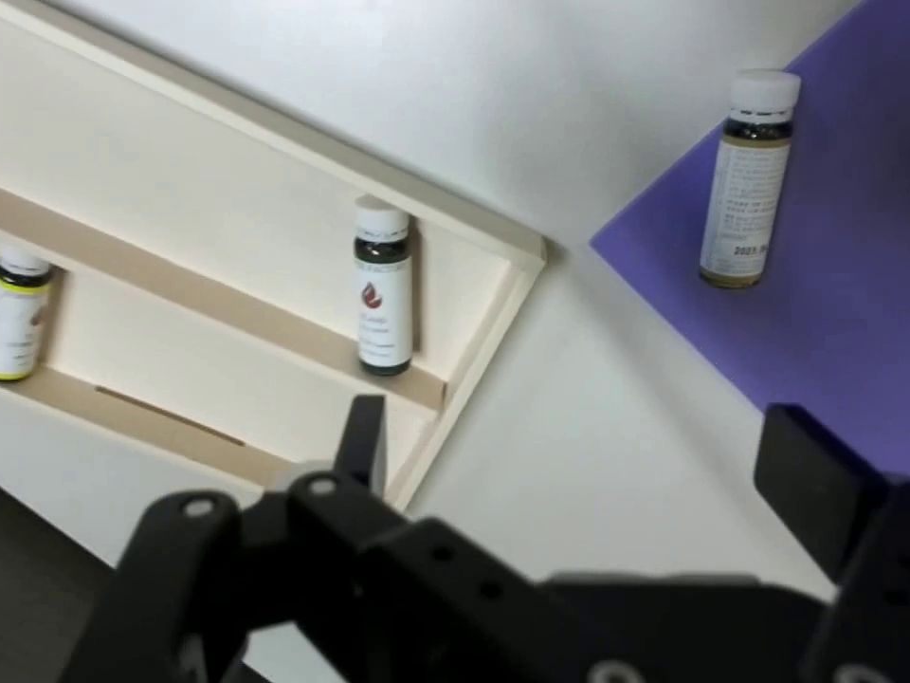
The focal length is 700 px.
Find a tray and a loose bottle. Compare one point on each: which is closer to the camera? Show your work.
Tray: at (197, 198), depth ≈ 29.7 cm
Loose bottle: at (746, 195), depth ≈ 26.2 cm
Comparison: 26.2 < 29.7
Closer: loose bottle
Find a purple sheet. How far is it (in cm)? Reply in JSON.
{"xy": [860, 397], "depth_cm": 31.8}
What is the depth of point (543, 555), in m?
0.391
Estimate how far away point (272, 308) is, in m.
0.318
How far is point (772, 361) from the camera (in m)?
0.313
